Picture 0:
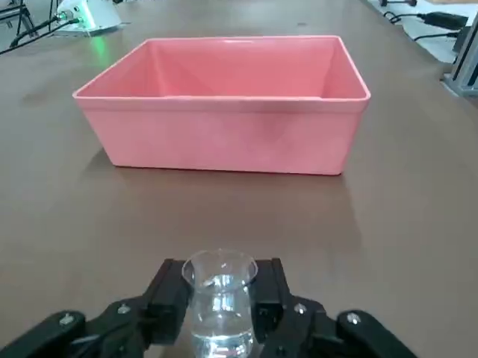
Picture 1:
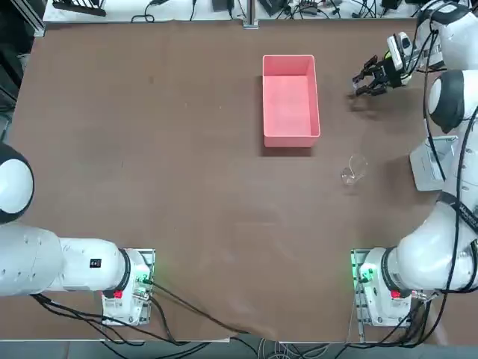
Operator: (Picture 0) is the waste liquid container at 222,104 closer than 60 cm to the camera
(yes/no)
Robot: Yes
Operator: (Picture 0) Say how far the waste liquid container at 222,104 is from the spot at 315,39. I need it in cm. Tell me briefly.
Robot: ~25.9 cm
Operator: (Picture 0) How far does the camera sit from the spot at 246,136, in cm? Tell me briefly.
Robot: Approximately 32.2 cm.
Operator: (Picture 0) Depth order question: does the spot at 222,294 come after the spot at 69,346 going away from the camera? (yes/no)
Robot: Yes
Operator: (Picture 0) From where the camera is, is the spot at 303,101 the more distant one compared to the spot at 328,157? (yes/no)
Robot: No
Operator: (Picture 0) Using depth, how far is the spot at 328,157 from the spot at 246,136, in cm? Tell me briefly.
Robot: Roughly 9.7 cm.
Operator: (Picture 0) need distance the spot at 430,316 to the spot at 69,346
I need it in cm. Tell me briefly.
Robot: Around 24.3 cm.
